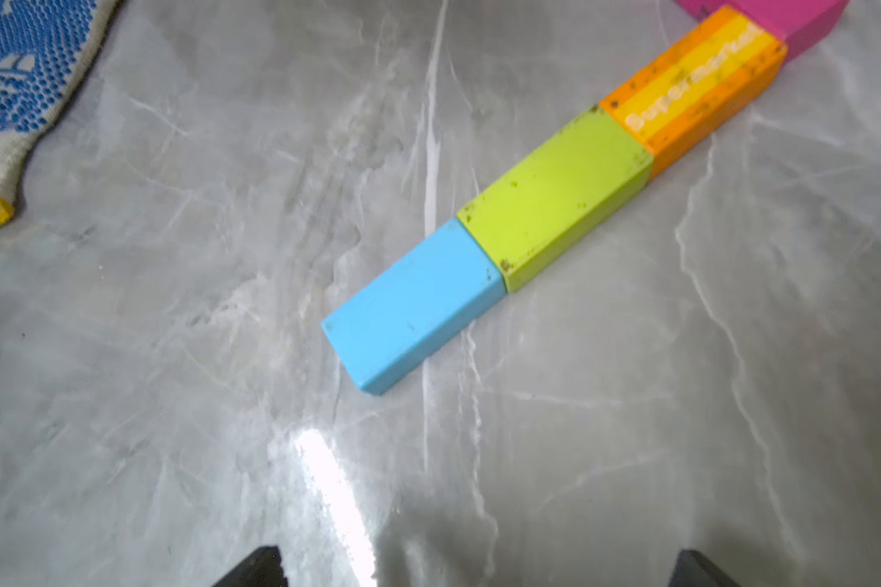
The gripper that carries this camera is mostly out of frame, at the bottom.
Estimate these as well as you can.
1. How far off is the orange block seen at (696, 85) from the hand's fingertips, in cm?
I'd put it at 15.5cm.
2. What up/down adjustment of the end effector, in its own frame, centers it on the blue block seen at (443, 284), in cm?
In the gripper frame, the vertical correction needed to align with the blue block seen at (443, 284) is 4.8cm up.
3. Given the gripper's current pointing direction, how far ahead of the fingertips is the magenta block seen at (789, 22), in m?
Estimated 0.101m.
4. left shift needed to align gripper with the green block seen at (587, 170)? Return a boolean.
False
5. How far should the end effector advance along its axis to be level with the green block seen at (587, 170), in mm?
Roughly 78mm.
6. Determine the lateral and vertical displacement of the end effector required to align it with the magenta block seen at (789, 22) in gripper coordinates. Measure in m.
It's 0.103m to the right and 0.120m up in the gripper's frame.
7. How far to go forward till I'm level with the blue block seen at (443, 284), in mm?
I'd say 62mm.
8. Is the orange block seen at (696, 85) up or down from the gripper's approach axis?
To aim directly at the orange block seen at (696, 85), the end effector must shift, in its own frame, up.
